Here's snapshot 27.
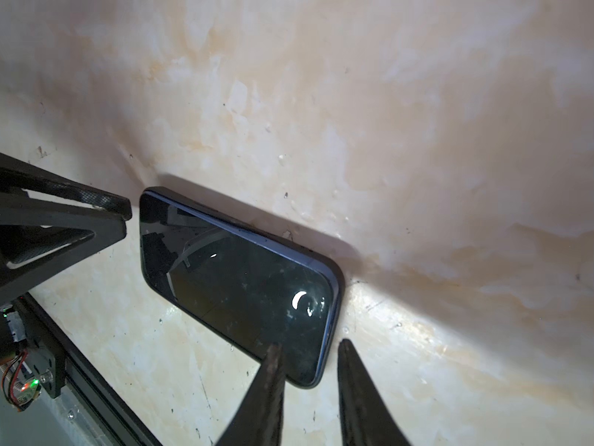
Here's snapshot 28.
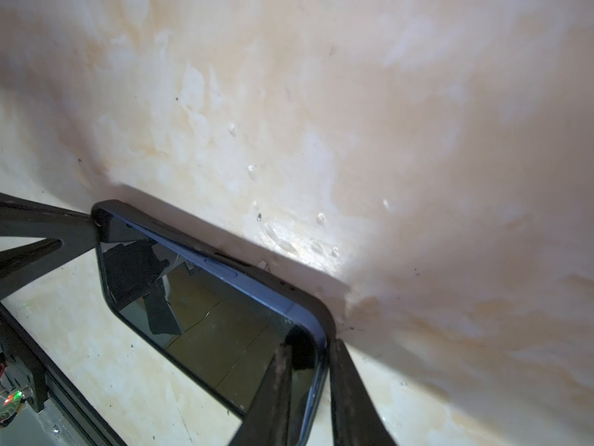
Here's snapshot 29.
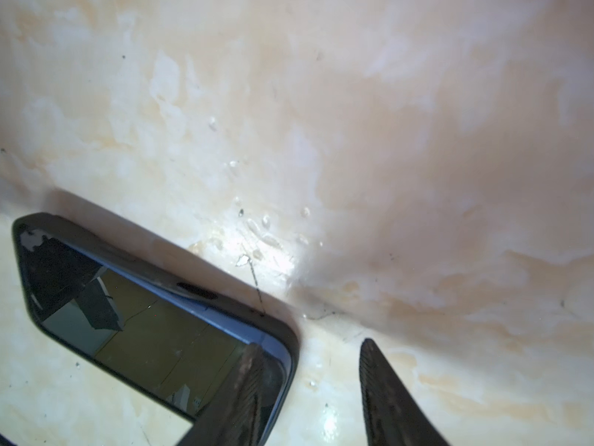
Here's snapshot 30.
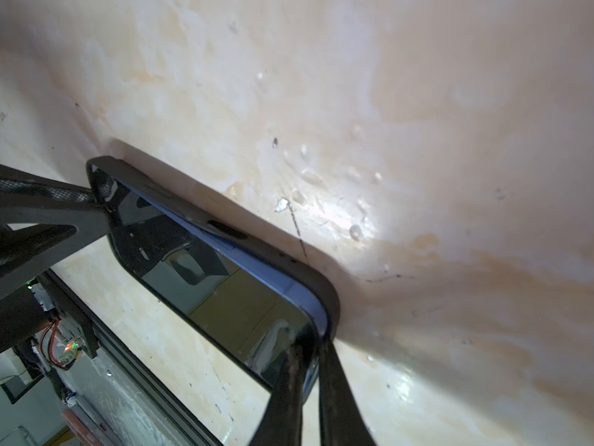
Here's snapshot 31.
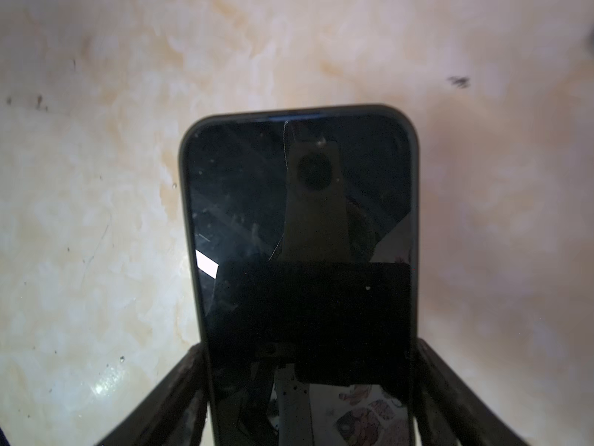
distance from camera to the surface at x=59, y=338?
207 mm
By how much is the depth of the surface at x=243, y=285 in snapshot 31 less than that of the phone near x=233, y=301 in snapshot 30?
30 mm
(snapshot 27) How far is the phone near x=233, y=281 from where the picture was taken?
153 mm
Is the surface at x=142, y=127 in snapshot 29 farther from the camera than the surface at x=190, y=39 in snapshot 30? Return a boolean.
true
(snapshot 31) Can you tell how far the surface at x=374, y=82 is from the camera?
160 mm
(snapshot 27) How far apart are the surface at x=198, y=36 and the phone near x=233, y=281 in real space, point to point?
138 mm
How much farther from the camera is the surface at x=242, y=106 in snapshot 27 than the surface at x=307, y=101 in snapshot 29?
51 mm
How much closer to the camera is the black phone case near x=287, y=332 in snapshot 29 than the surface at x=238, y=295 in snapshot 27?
38 mm
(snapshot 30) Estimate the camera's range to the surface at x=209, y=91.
91 mm
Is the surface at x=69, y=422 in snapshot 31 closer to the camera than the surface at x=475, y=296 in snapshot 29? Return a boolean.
false
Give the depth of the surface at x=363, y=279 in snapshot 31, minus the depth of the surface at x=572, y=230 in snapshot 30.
29 mm
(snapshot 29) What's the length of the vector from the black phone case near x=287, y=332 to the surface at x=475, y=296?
78 mm
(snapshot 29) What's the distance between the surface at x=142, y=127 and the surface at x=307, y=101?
75 mm
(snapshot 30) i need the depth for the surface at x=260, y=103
81 mm
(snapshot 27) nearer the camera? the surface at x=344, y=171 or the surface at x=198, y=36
the surface at x=344, y=171
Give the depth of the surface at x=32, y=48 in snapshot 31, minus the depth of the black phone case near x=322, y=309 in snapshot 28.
123 mm
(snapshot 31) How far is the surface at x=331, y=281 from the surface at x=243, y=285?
29 mm
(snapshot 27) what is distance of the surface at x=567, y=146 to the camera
80 mm
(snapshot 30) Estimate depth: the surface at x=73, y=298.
322 mm
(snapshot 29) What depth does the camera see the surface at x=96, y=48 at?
108 mm
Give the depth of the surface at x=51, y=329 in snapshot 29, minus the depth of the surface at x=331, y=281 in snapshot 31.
74 mm
